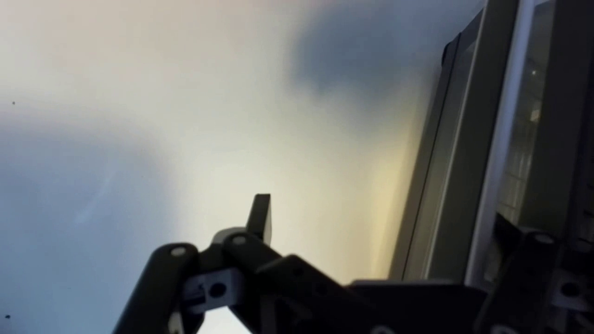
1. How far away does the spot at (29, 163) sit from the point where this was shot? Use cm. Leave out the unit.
21
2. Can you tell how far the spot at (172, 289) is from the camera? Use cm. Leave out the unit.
9
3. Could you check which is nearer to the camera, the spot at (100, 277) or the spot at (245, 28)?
spot at (100, 277)
